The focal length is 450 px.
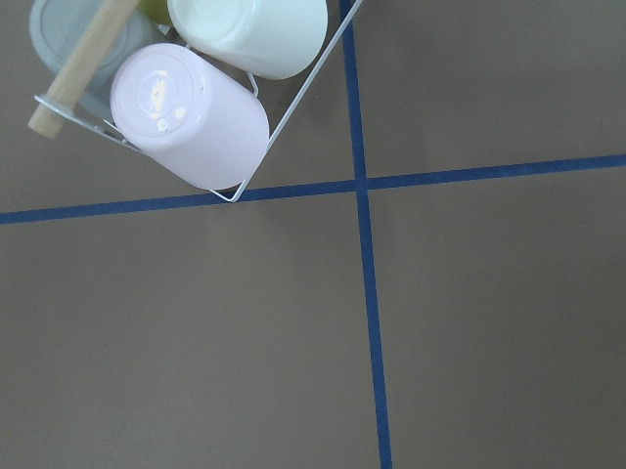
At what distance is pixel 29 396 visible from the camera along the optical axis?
407 mm

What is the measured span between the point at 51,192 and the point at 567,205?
449 millimetres

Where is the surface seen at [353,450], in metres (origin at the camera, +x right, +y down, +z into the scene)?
(0.035, 0.185, 0.393)

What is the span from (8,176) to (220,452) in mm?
311

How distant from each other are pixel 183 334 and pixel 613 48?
17.39 inches

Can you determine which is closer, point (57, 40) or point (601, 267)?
point (57, 40)

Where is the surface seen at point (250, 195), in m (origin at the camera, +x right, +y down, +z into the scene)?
(-0.055, -0.036, 0.397)

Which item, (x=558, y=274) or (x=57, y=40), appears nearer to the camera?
(x=57, y=40)

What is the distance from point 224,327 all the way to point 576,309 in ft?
0.986

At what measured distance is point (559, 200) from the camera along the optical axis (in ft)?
1.258

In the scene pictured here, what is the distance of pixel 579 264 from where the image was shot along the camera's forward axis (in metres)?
0.383

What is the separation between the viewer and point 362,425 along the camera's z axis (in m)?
0.392

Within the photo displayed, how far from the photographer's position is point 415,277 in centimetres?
39.0

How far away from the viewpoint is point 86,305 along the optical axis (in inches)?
15.91

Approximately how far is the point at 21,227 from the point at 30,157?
6.3cm

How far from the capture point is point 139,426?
0.402 meters

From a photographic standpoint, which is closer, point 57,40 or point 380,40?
point 57,40

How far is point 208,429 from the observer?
39.9 cm

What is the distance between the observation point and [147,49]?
0.235 m

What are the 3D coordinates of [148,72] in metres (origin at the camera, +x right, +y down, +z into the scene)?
(-0.085, -0.085, 0.234)

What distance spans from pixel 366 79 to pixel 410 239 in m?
0.143
